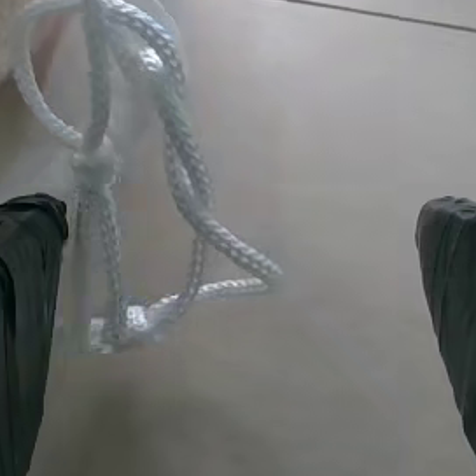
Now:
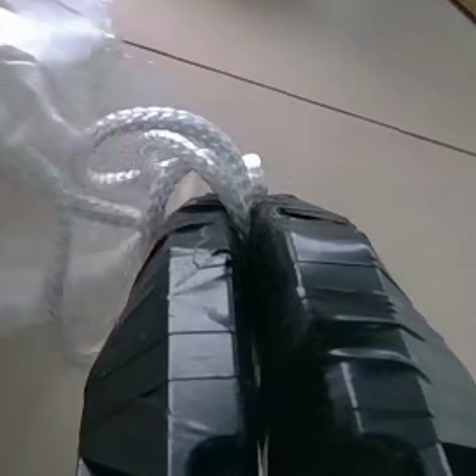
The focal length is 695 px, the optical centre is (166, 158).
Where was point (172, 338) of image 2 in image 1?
on the gripper
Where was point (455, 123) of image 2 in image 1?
out of view
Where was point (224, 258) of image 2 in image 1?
on the gripper
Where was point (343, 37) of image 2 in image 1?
out of view
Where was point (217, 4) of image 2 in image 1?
out of view
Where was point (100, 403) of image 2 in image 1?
on the gripper
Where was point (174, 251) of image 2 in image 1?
on the gripper
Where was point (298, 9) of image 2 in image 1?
out of view
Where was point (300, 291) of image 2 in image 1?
on the gripper
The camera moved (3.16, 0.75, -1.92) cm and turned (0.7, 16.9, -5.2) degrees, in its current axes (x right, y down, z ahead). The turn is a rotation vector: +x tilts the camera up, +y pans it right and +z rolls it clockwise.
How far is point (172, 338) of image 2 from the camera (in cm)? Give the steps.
Same point in image 1: it moves with the camera, so can't triangulate
Depth ≈ 6.3 cm
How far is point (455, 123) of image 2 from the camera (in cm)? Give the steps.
Same point in image 1: out of view, so can't triangulate
Depth ≈ 26.1 cm
